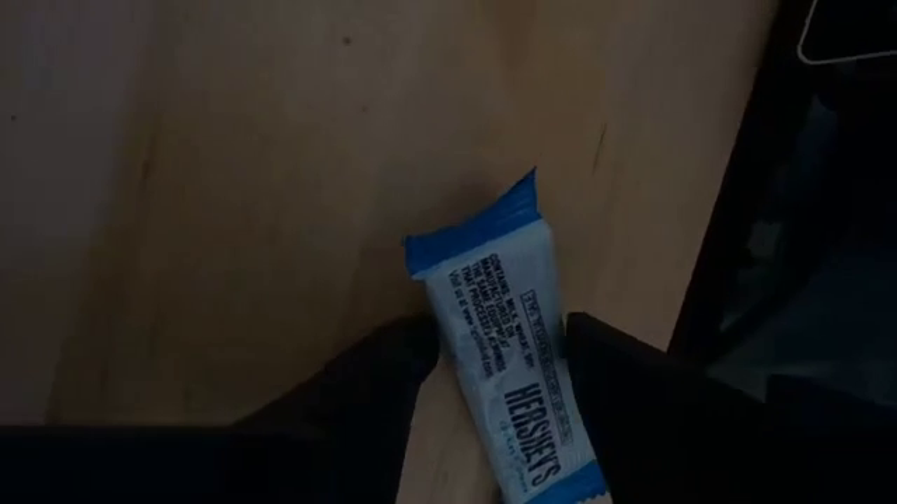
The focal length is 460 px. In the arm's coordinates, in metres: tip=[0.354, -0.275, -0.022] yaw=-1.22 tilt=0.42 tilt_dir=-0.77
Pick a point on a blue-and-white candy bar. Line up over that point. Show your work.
Blue-and-white candy bar: at (501, 349)
Spot straight below the gripper: (493, 334)
Gap right in the image ~ -0.006 m
Gap up in the image ~ 0.002 m
Image right, in the arm's axes = (cos(yaw), sin(yaw)) = (cos(-1.22), sin(-1.22)) = (0.344, -0.939)
Image up, in the arm's axes = (-sin(yaw), cos(yaw)) = (0.939, 0.344)
Move = gap right * image right + gap up * image up = -0.006 * (0.344, -0.939) + 0.002 * (0.939, 0.344) = (0.000, 0.006) m
New position = tip + move = (0.354, -0.275) + (0.000, 0.006) = (0.354, -0.269) m
Length of the move = sqrt(0.000**2 + 0.006**2) = 0.006 m
Lined up already (within 0.02 m)? 0.006 < 0.02, so yes
